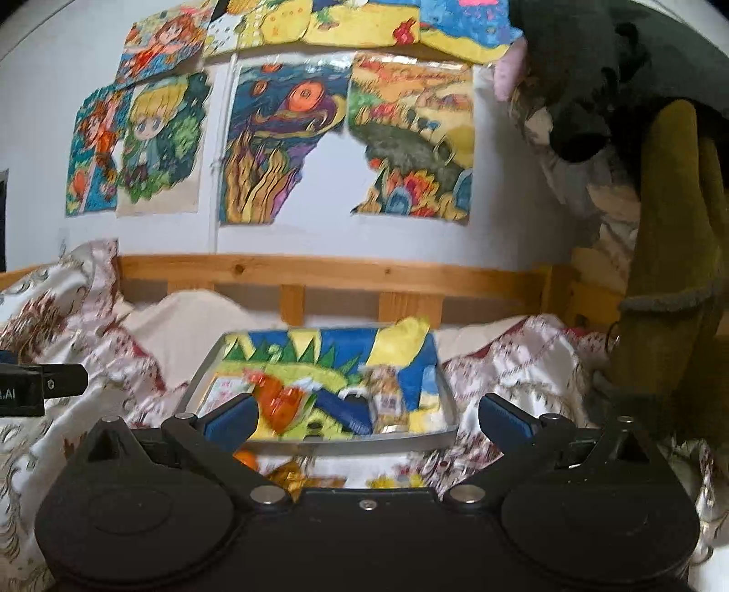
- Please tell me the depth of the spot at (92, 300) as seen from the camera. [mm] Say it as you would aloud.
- four hundred ninety-seven millimetres
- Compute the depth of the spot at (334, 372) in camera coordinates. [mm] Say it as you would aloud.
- five hundred twelve millimetres
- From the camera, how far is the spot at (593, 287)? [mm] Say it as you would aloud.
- five hundred twelve millimetres
